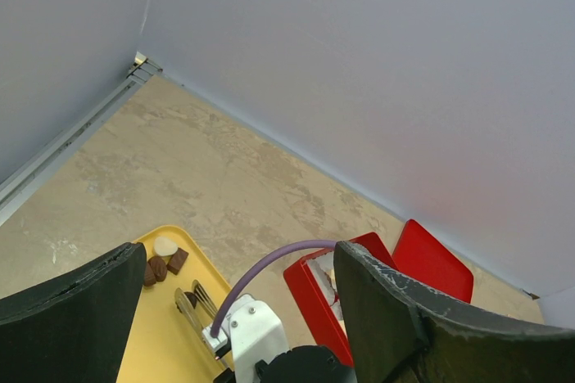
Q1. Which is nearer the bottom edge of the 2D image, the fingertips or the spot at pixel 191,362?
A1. the spot at pixel 191,362

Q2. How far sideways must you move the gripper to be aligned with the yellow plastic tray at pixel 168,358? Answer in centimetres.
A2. left: 10.2 cm

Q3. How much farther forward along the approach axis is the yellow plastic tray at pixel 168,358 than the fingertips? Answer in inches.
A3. roughly 2.3 in

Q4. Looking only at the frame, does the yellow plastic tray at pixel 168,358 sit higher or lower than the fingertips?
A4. lower

